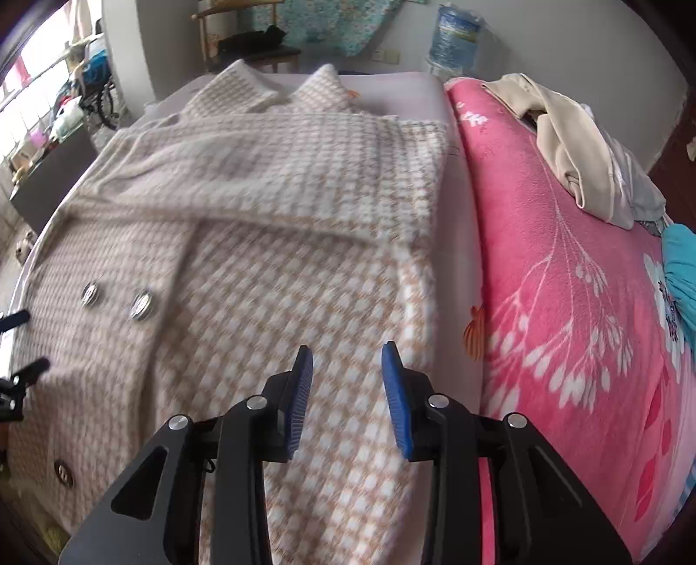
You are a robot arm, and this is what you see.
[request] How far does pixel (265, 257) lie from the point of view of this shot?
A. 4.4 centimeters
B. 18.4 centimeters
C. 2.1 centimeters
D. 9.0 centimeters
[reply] B. 18.4 centimeters
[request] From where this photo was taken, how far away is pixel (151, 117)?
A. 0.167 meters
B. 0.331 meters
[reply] B. 0.331 meters
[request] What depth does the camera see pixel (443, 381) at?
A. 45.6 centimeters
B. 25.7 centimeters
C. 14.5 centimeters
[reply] C. 14.5 centimeters
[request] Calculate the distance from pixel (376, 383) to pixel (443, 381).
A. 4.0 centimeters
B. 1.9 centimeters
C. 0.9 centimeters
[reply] A. 4.0 centimeters
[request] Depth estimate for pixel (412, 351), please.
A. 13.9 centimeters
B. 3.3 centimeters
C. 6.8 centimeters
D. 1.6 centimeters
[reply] A. 13.9 centimeters
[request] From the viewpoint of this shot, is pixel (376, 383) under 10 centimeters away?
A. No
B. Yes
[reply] A. No
